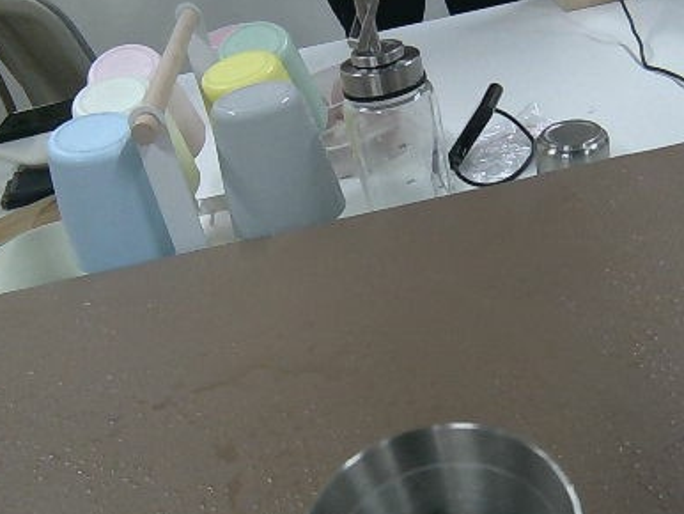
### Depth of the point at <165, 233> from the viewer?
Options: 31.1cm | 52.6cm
52.6cm

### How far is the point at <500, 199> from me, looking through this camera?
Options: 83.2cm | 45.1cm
45.1cm

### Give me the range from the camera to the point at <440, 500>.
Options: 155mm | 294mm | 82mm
155mm

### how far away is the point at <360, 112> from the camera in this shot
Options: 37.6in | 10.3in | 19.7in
19.7in

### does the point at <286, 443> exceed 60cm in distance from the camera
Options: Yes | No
No

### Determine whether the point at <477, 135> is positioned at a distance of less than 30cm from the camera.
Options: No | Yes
No

